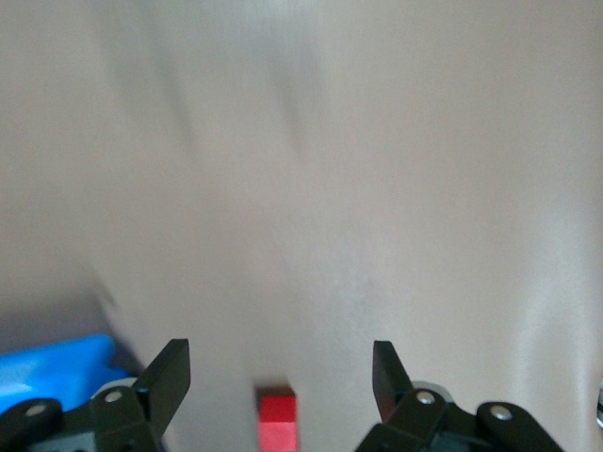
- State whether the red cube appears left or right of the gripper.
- left
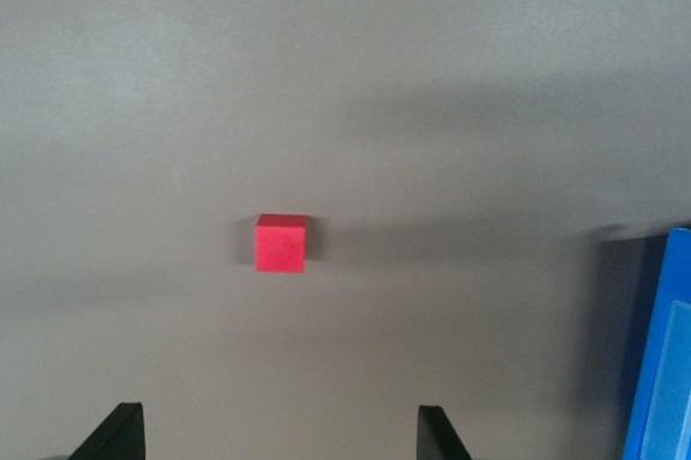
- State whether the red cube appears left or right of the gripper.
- left
